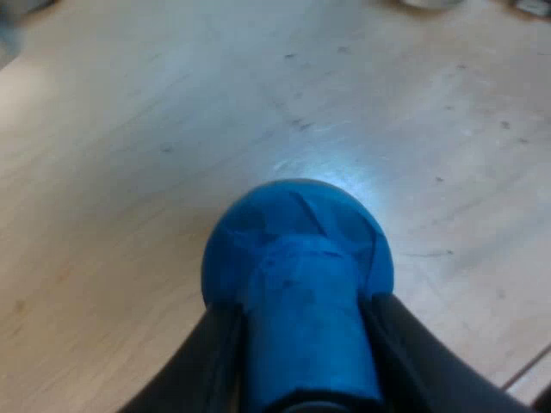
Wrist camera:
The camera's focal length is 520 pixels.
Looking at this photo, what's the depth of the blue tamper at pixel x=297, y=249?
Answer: Roughly 11.4 cm from the viewpoint.
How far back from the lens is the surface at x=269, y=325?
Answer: The surface at x=269, y=325 sits about 9.5 cm away.
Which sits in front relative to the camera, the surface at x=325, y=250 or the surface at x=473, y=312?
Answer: The surface at x=325, y=250 sits closer.
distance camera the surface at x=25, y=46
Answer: The camera is 23.1 cm from the surface at x=25, y=46.
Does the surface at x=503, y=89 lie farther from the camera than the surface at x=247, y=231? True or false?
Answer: true
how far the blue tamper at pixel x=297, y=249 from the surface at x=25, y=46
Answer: Best guess: 18.5 cm.
